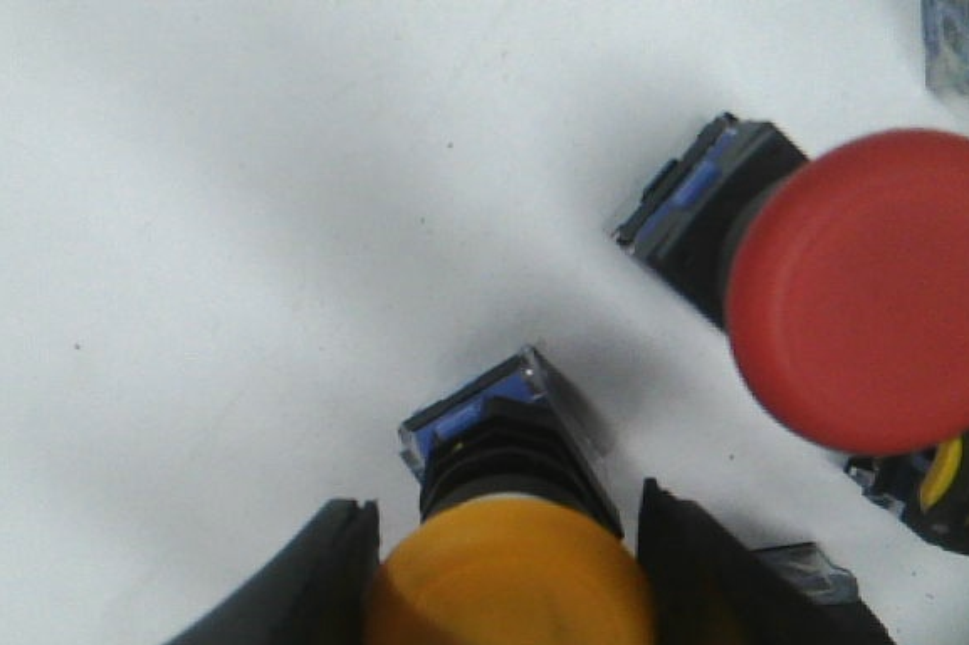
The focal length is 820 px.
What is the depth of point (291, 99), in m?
0.16
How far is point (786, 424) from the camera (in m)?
0.10
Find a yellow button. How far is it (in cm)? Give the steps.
Position in the image: (509, 620)
Opposite edges: (366, 633), (654, 633)
Apparent size = 654 - 366 = 288 px
Real size ≈ 3.6 cm
Distance from the camera = focal length · real size / apparent size = 820 · 3.6 / 288 = 10.2 cm
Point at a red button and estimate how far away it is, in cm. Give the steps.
Position in the image: (885, 289)
Opposite edges: (885, 133), (885, 452)
Apparent size = 452 - 133 = 319 px
Real size ≈ 3.7 cm
Distance from the camera = focal length · real size / apparent size = 820 · 3.7 / 319 = 9.5 cm
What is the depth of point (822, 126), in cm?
16.3
